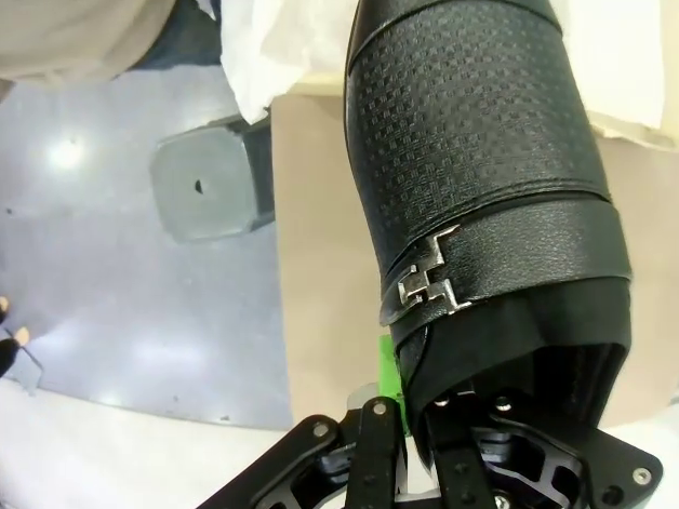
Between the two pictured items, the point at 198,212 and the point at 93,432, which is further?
the point at 93,432

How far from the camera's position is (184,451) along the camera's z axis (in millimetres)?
1725

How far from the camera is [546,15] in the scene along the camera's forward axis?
0.360ft

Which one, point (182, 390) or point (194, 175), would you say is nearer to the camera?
point (194, 175)

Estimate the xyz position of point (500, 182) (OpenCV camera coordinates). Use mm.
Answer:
(43, -20, 99)

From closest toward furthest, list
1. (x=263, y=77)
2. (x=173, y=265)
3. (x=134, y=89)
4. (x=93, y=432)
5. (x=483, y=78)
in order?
(x=483, y=78) < (x=263, y=77) < (x=134, y=89) < (x=173, y=265) < (x=93, y=432)

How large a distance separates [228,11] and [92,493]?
9.808ft

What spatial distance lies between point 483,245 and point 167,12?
1.734 feet

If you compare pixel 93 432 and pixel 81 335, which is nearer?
pixel 81 335

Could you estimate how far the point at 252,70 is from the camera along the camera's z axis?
9.21 inches

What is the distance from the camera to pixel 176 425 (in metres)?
1.668

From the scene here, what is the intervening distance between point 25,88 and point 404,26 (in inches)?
73.24

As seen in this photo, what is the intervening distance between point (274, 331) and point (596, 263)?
4.707 ft

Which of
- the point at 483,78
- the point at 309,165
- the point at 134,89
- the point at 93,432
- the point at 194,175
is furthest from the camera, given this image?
the point at 93,432

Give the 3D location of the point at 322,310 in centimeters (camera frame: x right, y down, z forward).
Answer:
(-1.8, 6.0, 41.6)

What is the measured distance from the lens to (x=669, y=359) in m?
0.423

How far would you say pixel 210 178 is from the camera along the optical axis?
0.873 m

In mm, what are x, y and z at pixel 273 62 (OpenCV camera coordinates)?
(-43, -123, 228)

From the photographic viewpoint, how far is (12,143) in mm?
1264

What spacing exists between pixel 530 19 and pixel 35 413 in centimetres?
280.6

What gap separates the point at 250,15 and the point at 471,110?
7.58 inches

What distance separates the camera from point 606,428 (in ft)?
1.531

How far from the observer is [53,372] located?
1.678 metres
